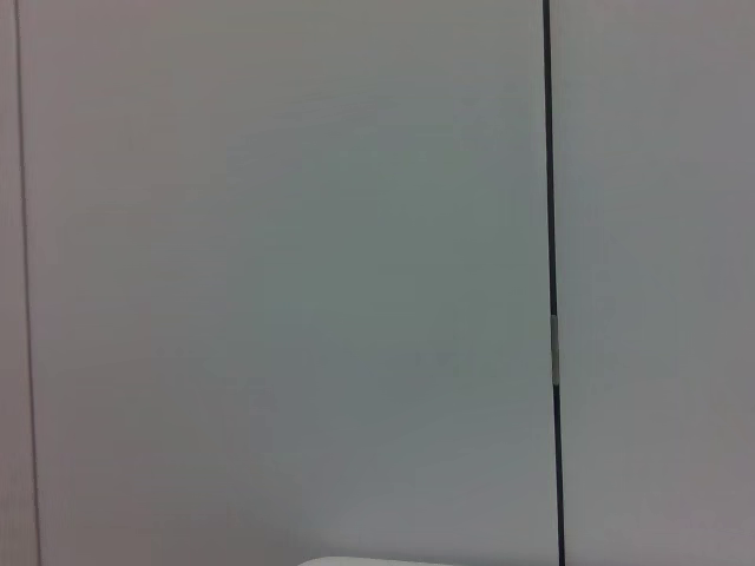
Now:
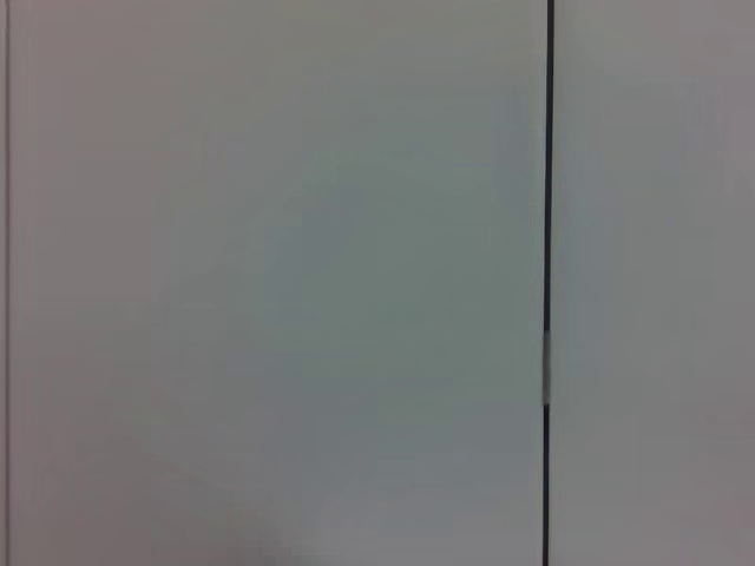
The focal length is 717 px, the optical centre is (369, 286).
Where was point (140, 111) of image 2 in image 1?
[152, 110]
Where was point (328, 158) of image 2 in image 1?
[337, 149]
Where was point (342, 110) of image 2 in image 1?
[349, 101]
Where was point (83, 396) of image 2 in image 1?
[108, 390]
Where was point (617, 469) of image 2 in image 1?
[630, 440]
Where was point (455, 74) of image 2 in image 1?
[459, 62]
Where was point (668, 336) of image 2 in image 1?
[675, 309]
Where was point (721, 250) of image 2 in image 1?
[724, 223]
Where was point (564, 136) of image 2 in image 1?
[567, 117]
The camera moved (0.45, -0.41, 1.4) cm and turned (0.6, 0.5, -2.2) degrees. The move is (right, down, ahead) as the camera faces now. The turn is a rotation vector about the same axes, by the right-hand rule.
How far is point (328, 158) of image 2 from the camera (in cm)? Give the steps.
Match in image 1: (337, 149)
Lens distortion: small
Corrected for the turn = (337, 149) rotated by (-0.6, -0.5, 2.2) degrees = (336, 155)
Parallax in x = 336 − 328 = 8 px, too small to triangulate
Estimated depth ≈ 51.7 cm
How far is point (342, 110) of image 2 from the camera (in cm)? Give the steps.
Match in image 1: (349, 101)
Lens distortion: small
Corrected for the turn = (349, 101) rotated by (-0.6, -0.5, 2.2) degrees = (350, 108)
Parallax in x = 350 − 342 = 8 px, too small to triangulate
Estimated depth ≈ 51.2 cm
